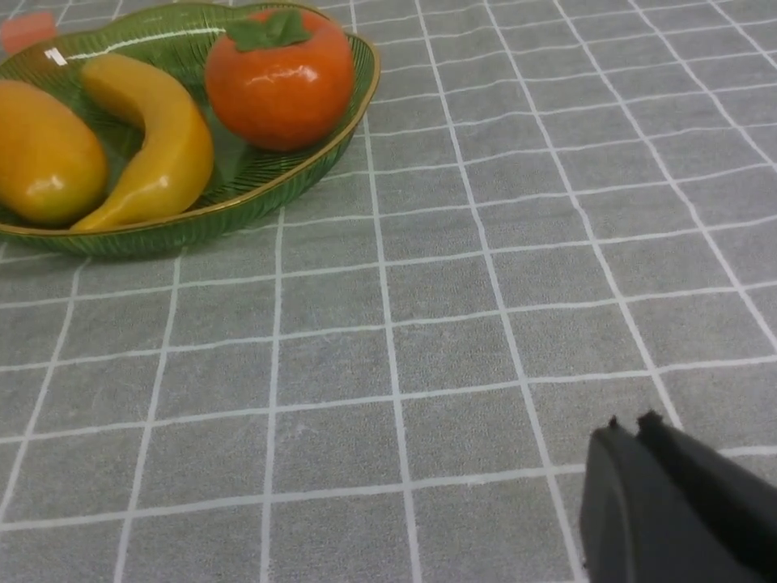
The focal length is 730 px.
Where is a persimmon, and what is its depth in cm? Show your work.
Position in the image: (279, 61)
Opposite edges: (205, 80), (354, 80)
Apparent size = 354 - 205 = 149 px
Real size ≈ 7.7 cm
Depth = focal length × real size / apparent size = 730 × 7.7 / 149 = 37.7 cm
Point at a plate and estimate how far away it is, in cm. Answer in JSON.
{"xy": [164, 35], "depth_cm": 48.3}
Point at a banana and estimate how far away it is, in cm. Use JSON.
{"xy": [164, 179], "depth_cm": 34.9}
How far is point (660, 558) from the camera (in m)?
0.08
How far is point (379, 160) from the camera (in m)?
0.40
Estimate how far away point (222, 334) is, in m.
0.31
